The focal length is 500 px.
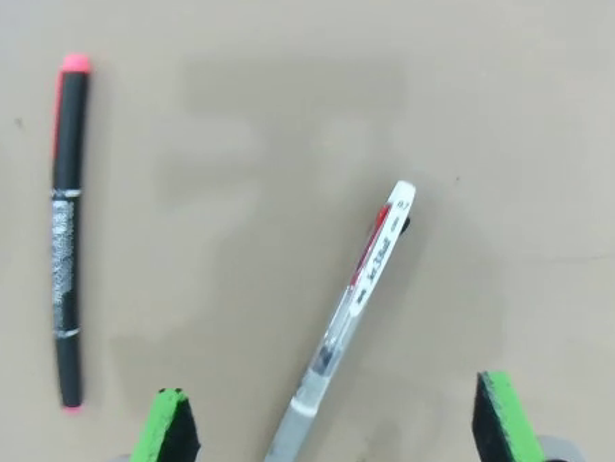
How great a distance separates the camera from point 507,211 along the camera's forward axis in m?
0.18

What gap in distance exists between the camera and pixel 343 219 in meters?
0.18

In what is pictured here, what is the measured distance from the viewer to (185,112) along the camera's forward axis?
16.7 centimetres

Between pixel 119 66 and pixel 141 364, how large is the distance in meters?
0.11

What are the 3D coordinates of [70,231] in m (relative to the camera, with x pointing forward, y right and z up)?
(0.163, -0.084, 0.001)

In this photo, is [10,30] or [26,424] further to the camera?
[26,424]

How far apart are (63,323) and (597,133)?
0.734 feet

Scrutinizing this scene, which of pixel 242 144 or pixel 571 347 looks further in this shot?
pixel 571 347

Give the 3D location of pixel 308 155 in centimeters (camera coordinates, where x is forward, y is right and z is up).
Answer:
(17.2, 0.0, 2.7)

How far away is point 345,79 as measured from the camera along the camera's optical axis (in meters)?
0.17

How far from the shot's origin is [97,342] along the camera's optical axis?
0.18 m

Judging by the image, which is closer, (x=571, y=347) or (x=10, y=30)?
(x=10, y=30)

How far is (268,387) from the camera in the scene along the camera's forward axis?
7.23 inches

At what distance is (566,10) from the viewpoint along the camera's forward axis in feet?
0.56

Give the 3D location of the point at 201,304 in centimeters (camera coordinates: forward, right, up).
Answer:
(17.7, -3.9, -2.6)

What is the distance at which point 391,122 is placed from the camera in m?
0.17

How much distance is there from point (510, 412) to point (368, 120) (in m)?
0.11

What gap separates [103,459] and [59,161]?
0.404ft

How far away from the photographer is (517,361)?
0.19 m

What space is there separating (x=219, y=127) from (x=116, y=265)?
6.2cm

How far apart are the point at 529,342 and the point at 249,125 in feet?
0.47
